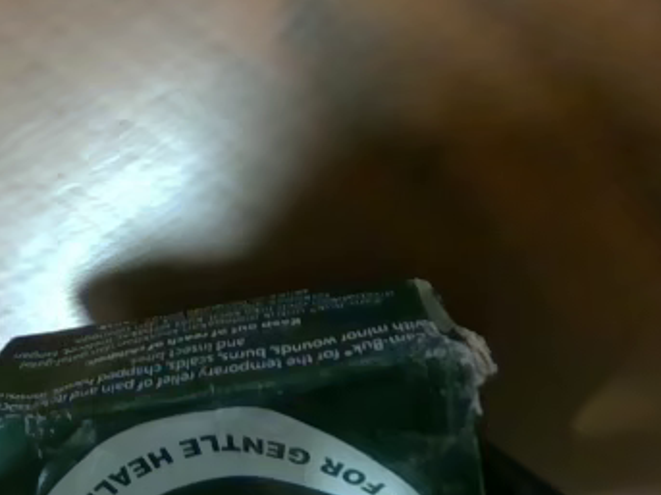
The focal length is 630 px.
> Tell me if the surface at x=519, y=91 is nearer to the camera than 1 inch. Reply YES or NO.
NO.
> From the camera's point of view, is the green Zam-Buk packet near x=241, y=453 more than 6 inches away? Reply YES or NO.
NO.
> I want to know how far the surface at x=58, y=378 is from the camera. Answer in a sentence.
From the viewpoint of this photo, the surface at x=58, y=378 is 2.9 inches away.
> distance camera the surface at x=309, y=43
Answer in a sentence.
The estimated depth of the surface at x=309, y=43 from the camera is 3.3 inches.
> What depth would a depth sensor at the camera report for the surface at x=334, y=426? Tell me briefly.
The surface at x=334, y=426 sits 2.8 inches from the camera.
> Tell me the distance from the camera to the surface at x=226, y=413. Tell me briefly.
The surface at x=226, y=413 sits 2.7 inches from the camera.
